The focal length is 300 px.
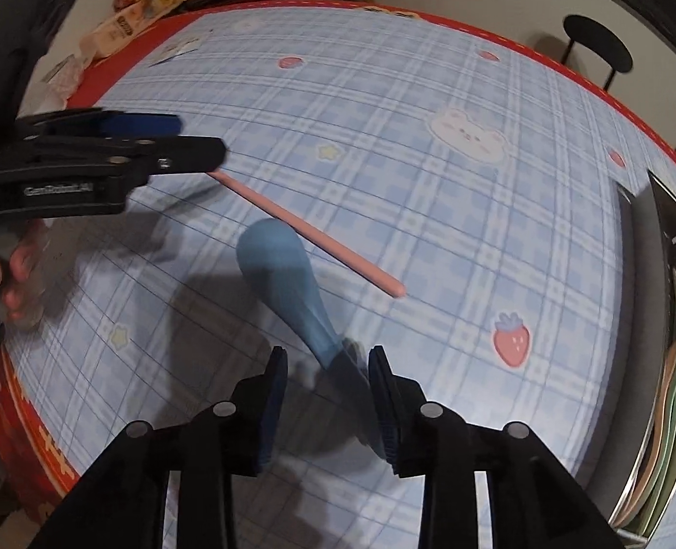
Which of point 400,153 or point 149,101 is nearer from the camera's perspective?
point 400,153

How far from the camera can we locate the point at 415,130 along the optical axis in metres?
0.197

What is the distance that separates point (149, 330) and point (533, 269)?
24.0cm

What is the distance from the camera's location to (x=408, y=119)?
7.96 inches

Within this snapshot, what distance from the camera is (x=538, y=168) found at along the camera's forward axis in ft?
0.595

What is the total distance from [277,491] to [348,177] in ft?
0.621

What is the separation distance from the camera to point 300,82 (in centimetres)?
22.9

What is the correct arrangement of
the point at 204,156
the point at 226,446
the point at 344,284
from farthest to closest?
the point at 344,284 > the point at 204,156 > the point at 226,446

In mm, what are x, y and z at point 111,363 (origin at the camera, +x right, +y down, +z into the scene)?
(-151, 60, 150)

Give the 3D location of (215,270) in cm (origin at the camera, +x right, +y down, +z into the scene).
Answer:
(-7.3, -0.2, 16.8)

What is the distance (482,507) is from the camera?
0.360 ft

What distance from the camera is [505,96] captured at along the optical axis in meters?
0.213

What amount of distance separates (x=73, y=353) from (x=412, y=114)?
32.3 cm

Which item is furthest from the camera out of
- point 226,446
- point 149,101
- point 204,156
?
point 149,101

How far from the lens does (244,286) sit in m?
0.163

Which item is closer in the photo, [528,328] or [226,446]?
[226,446]

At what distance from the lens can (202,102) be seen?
233 millimetres

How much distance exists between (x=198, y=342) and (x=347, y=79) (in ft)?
0.792

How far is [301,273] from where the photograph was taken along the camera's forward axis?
161 millimetres

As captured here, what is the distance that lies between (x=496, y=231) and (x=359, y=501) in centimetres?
17.2

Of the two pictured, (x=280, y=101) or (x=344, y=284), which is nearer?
(x=344, y=284)

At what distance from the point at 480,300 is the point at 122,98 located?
18.18 inches

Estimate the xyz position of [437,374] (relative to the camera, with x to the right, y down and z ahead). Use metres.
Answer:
(0.051, 0.051, 0.140)
